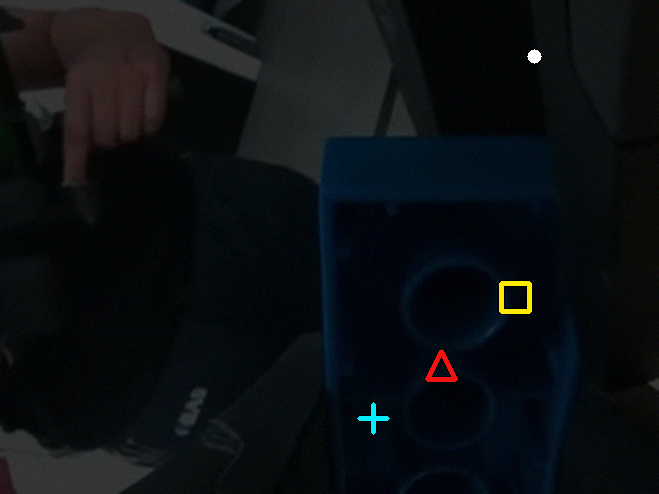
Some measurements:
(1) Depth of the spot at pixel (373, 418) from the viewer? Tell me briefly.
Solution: I'd estimate 9 cm.
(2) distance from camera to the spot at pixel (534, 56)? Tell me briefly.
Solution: It's about 10 cm away.
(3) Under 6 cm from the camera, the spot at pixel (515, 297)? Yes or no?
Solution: no
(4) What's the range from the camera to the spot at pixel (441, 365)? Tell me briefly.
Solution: The spot at pixel (441, 365) sits about 8 cm away.
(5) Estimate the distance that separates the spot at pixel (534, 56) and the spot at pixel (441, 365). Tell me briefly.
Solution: About 5 cm, straight-line.
